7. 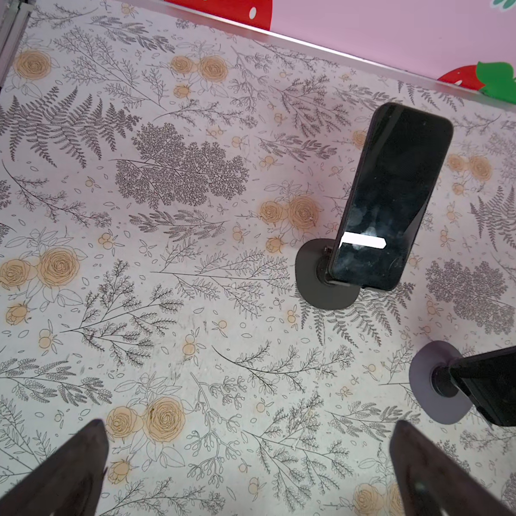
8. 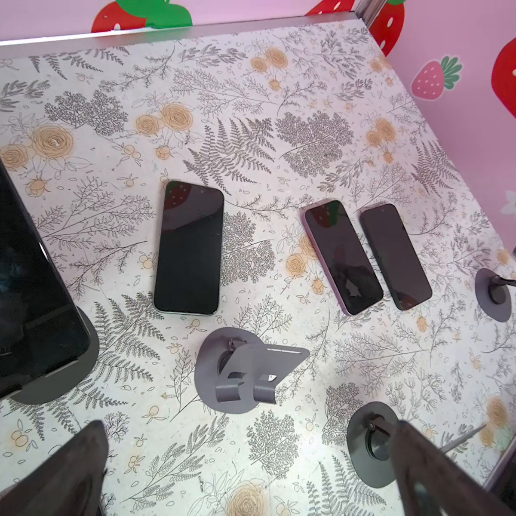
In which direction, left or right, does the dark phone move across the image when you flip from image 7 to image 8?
left
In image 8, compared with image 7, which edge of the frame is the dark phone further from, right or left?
right
